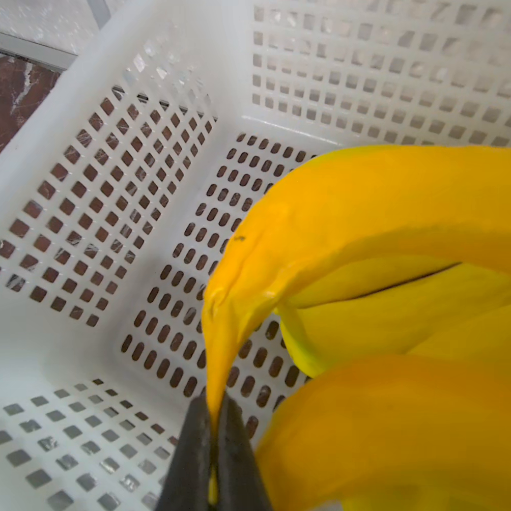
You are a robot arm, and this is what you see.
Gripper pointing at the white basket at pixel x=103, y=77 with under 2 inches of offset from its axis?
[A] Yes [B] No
B
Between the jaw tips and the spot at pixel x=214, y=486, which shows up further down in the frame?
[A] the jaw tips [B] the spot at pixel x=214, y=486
B
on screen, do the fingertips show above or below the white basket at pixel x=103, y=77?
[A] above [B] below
B
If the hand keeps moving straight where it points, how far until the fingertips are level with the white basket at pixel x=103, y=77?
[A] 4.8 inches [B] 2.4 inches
A
